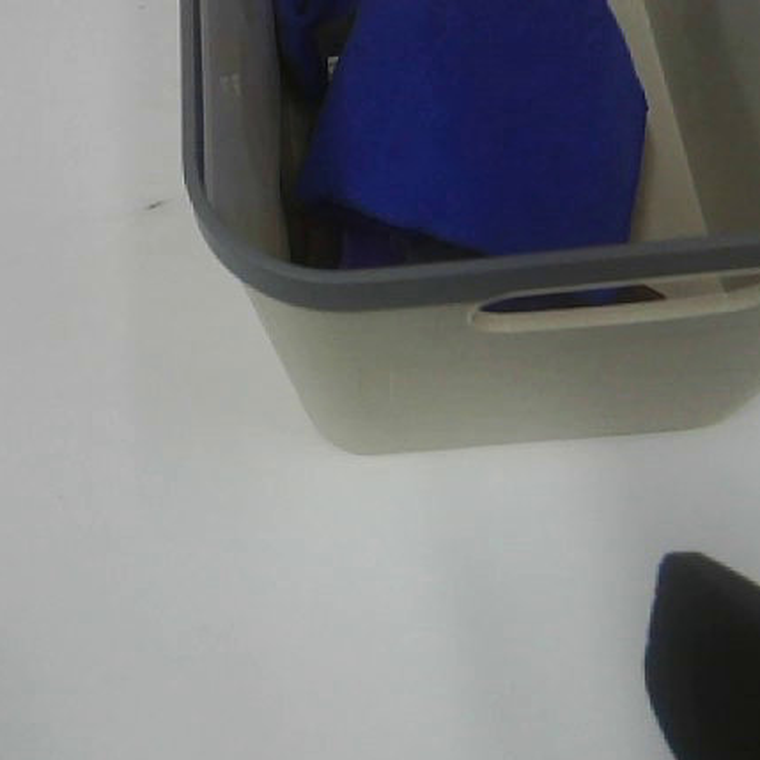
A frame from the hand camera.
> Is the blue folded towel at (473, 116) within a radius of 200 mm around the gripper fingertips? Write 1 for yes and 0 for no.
0
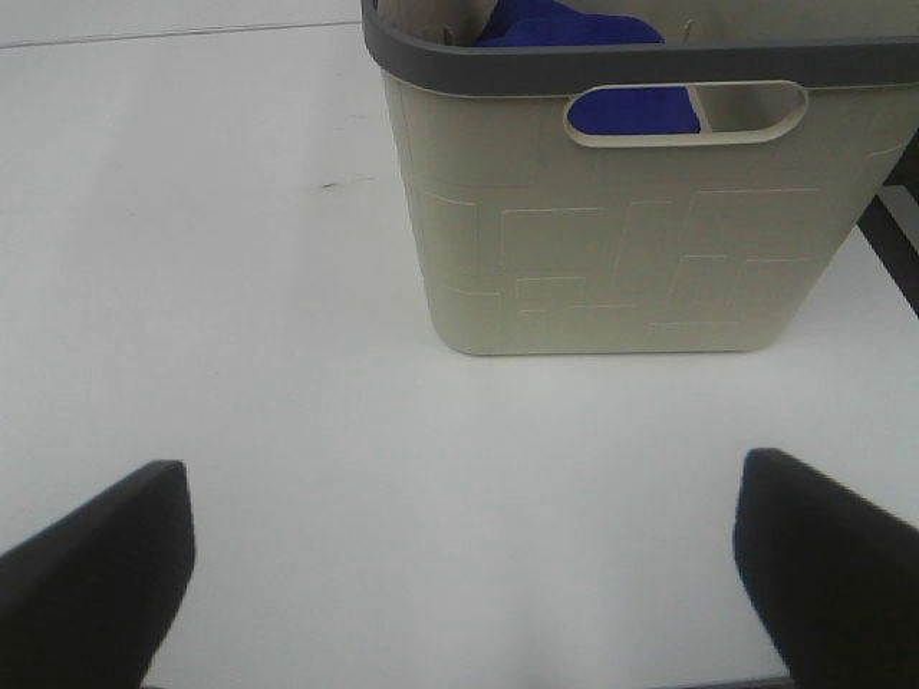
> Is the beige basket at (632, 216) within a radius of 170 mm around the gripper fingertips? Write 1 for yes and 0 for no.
0
